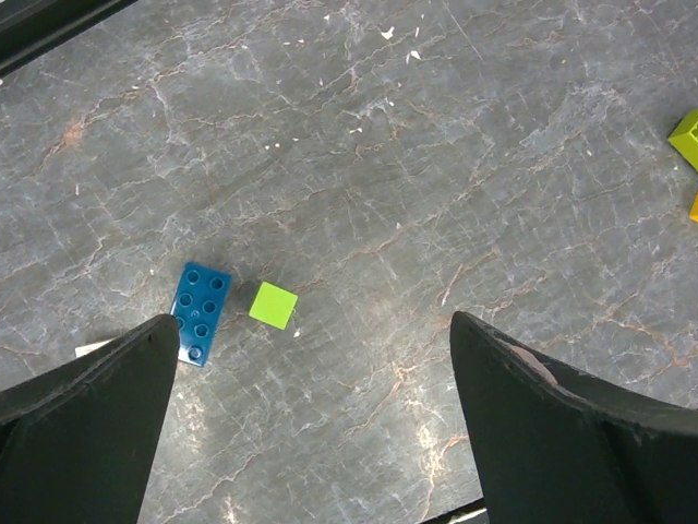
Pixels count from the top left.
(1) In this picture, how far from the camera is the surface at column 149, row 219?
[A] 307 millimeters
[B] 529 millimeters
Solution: [A]
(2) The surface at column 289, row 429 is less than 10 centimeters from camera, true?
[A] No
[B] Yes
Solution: [A]
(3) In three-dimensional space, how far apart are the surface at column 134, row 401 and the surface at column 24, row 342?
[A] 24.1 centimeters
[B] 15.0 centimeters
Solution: [A]
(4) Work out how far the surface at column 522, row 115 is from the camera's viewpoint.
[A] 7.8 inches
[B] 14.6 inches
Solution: [B]
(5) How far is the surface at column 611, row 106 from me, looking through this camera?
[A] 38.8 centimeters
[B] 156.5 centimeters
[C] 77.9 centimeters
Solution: [A]
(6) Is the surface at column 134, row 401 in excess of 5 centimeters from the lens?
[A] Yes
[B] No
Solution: [A]
